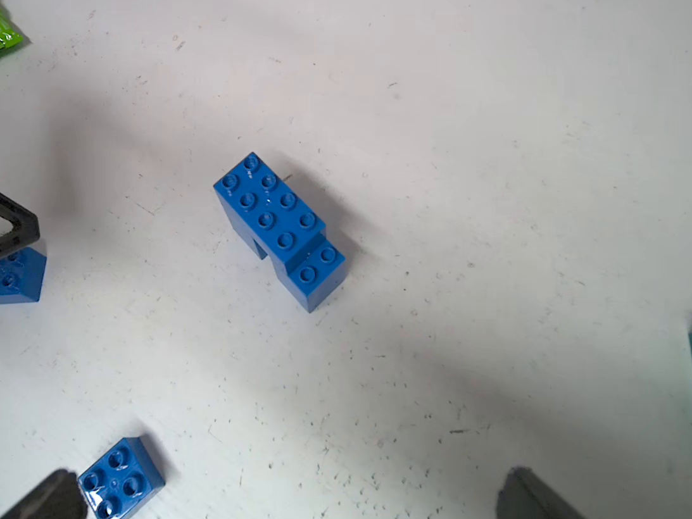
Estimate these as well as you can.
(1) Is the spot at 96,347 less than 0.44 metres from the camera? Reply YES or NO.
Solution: YES
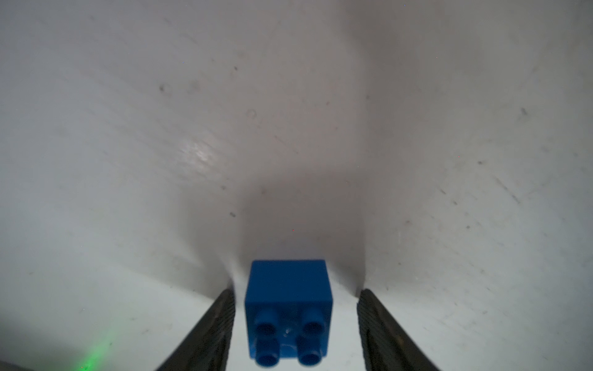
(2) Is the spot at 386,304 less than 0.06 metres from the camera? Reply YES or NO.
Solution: NO
